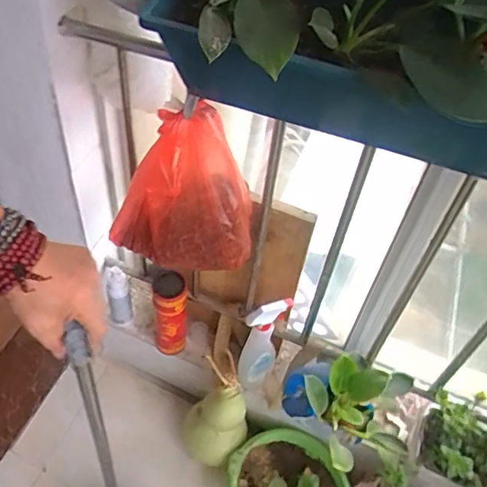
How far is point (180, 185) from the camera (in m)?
0.770
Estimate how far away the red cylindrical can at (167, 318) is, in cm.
118.0
